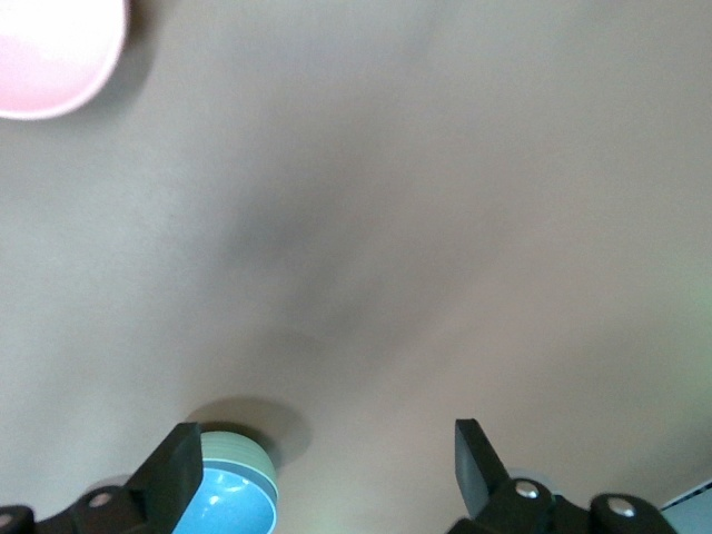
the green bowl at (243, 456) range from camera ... 428 mm
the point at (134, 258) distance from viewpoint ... 346 mm
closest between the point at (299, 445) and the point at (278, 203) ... The point at (278, 203)
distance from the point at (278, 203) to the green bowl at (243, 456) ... 264 mm
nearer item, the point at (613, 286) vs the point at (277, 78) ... The point at (277, 78)
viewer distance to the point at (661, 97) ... 304 mm
